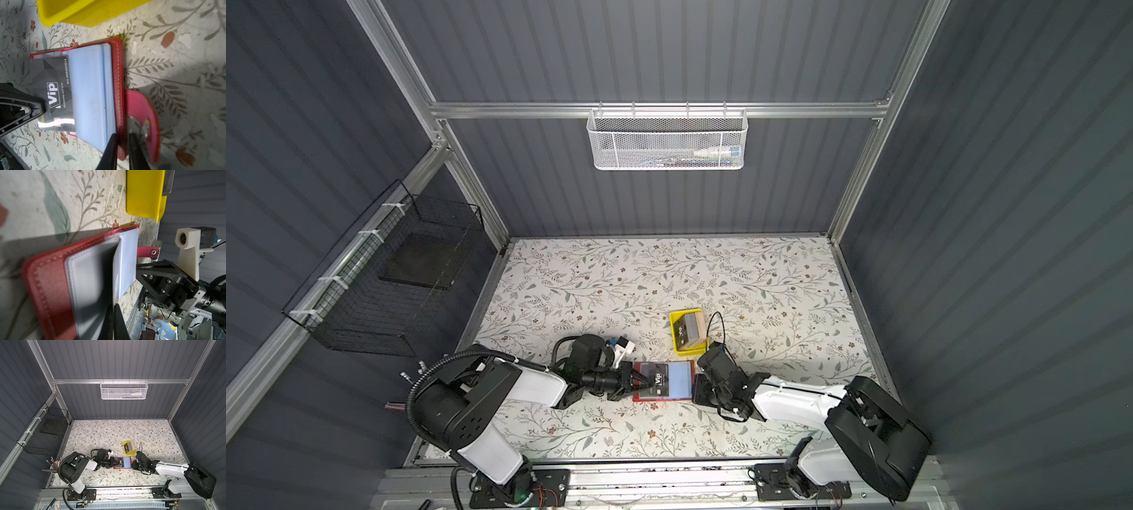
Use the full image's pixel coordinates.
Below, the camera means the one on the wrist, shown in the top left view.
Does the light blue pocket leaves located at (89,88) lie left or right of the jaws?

left

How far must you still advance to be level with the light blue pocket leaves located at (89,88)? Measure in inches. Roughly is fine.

1 inch

